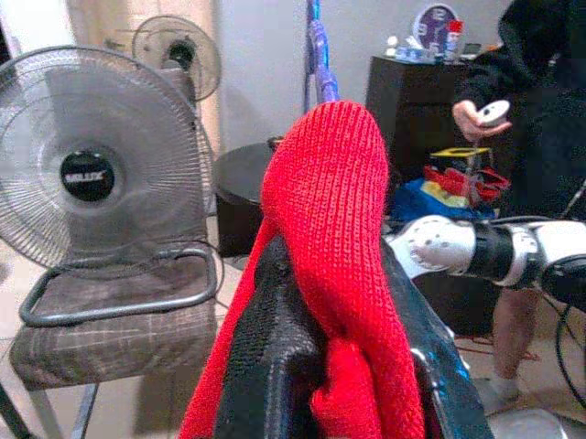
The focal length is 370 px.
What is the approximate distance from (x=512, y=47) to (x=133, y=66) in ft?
2.555

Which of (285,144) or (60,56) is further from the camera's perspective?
(60,56)

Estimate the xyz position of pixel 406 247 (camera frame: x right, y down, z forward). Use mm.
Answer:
(117, 29, 388)

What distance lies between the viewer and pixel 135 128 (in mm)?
744

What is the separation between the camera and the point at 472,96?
0.787 meters

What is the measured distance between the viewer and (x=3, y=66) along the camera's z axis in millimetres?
653

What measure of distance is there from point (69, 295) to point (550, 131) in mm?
1110

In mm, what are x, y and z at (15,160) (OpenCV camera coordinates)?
(-522, -111, 686)

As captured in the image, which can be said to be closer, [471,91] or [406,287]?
[406,287]

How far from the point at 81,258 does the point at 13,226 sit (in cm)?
14.3

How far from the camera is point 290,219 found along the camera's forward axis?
67 millimetres

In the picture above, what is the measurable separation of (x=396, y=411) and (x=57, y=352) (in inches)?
35.21

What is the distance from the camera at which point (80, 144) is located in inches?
28.49

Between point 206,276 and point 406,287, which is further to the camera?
point 206,276

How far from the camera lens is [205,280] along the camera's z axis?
37.98 inches

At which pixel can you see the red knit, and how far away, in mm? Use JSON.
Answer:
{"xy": [333, 238], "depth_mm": 60}

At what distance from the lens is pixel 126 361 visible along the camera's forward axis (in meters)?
0.799

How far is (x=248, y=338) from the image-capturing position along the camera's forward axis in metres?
0.061

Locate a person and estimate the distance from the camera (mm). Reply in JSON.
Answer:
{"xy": [539, 137], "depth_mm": 749}
